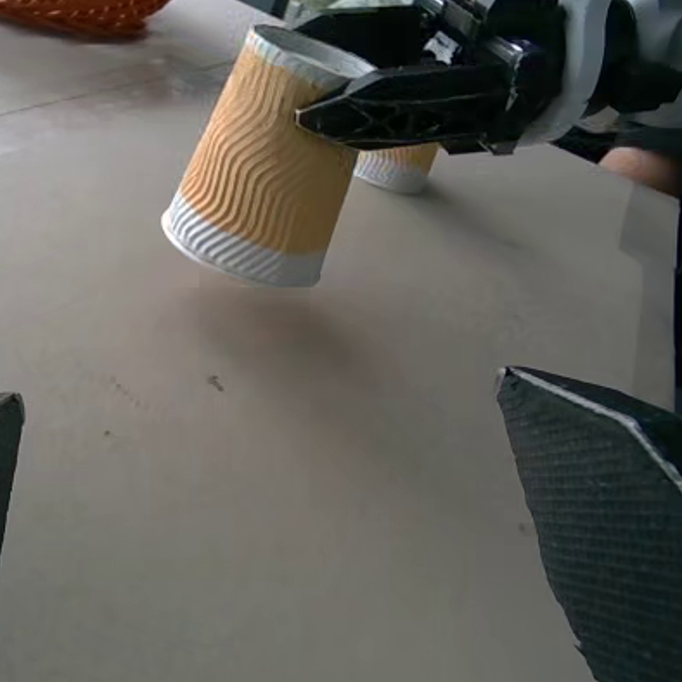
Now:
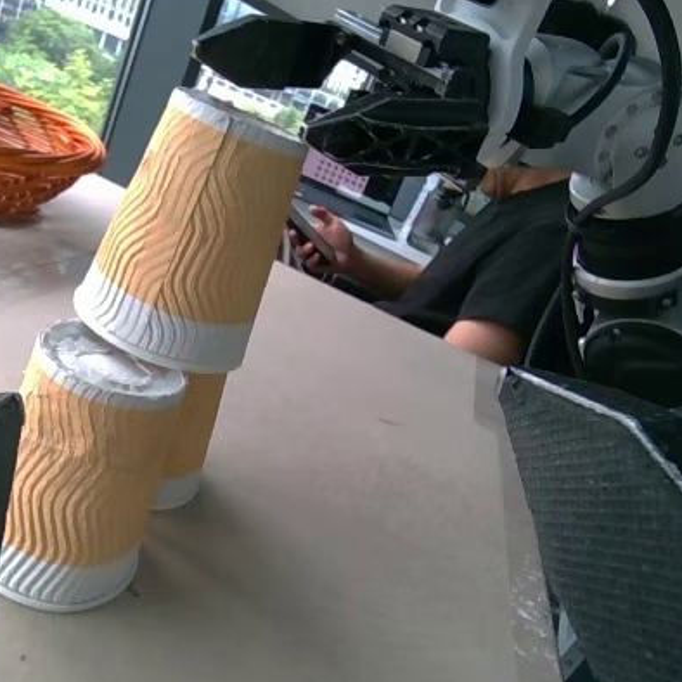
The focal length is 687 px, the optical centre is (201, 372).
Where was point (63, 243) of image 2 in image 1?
[169, 58]
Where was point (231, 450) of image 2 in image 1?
[332, 264]
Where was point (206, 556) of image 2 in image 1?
[296, 360]
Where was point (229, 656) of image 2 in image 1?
[309, 450]
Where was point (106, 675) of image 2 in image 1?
[184, 455]
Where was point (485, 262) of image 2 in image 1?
hidden
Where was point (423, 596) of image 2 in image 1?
hidden
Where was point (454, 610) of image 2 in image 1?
hidden
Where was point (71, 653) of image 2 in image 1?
[152, 433]
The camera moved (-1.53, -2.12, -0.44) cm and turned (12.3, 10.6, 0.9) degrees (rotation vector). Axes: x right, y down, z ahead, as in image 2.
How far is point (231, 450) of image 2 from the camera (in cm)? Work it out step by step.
In image 1: (332, 264)
Lens distortion: small
Without the rotation = (332, 264) rotated by (-12.3, -10.6, -0.9) degrees = (202, 412)
Disparity in y = 412 − 450 = -38 px
Pixels from centre = 412 − 372 = 40 px
Depth = (focal length × move down − pixels from centre × move ahead) / disparity = (687 × (-2.12) − 40 × (-0.44)) / (-38) = (-1456.44 − (-17.6)) / (-38) = -1438.84 / (-38) = 37.9 cm
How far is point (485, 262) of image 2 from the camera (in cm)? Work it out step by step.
In image 1: hidden, so can't triangulate
Depth ≈ 93.2 cm
